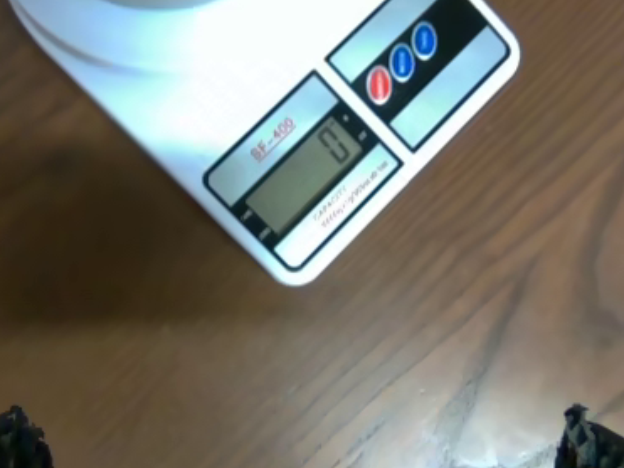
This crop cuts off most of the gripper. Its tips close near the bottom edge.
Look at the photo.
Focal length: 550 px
left-right and up-down from the tool axis to the scale at (291, 86)	Left 0.006 metres, up 0.036 metres.
tool tip to the scale at (291, 86) along axis	0.164 metres.
